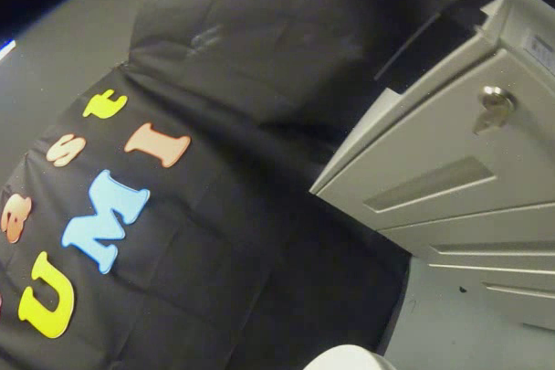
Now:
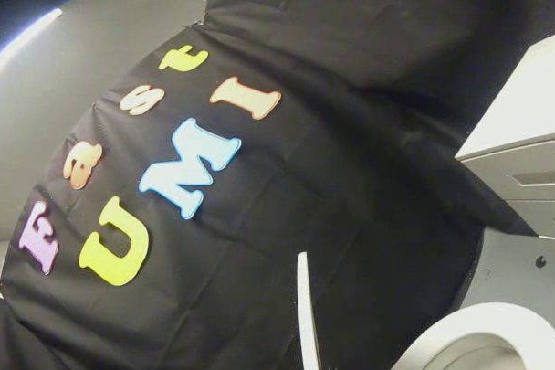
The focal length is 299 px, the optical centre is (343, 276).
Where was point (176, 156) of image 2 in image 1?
[93, 210]
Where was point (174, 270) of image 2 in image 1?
[99, 323]
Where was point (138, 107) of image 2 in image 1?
[61, 158]
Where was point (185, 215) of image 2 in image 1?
[103, 269]
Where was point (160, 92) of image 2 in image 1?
[81, 142]
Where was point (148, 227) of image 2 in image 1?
[72, 281]
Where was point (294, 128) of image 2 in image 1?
[201, 174]
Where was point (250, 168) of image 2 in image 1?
[159, 219]
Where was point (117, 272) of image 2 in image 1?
[50, 326]
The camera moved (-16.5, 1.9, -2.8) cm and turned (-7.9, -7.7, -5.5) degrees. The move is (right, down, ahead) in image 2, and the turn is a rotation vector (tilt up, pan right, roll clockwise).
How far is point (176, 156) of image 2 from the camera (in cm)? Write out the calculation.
In image 1: (93, 210)
Lens distortion: too large to triangulate
Depth by eye ≈ 91.3 cm
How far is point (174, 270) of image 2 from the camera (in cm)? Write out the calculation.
In image 1: (99, 323)
Lens distortion: too large to triangulate
Depth by eye ≈ 92.7 cm
